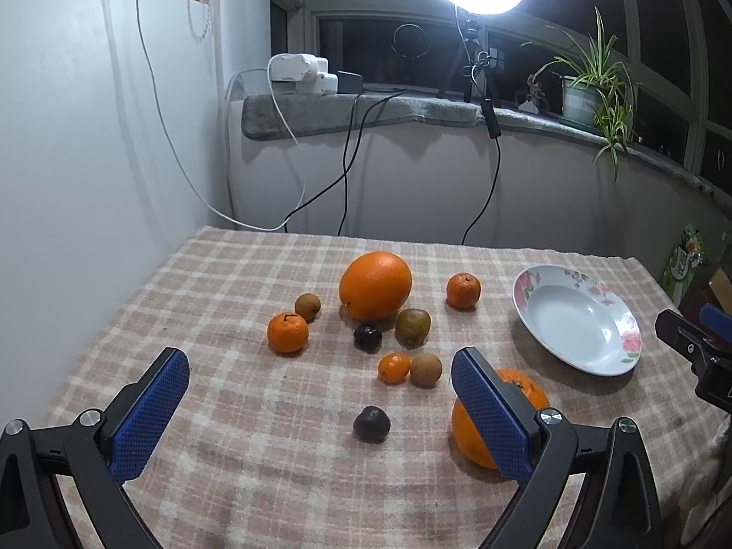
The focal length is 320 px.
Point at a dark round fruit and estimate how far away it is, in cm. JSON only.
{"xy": [371, 426], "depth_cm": 19.1}
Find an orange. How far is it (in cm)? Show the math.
Location: (376, 282)
Opposite edges: (339, 298), (411, 274)
Size in the image = √((411 − 339)² + (298 − 274)²) = 76 px
Actual size ≈ 7.2 cm
Depth = focal length × actual size ÷ size in the image = 320 × 7.2 ÷ 76 = 30.3 cm
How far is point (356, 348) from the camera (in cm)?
27.7
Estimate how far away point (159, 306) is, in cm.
32.4
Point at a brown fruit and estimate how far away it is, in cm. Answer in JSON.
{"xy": [425, 368], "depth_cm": 22.8}
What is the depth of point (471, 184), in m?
0.529
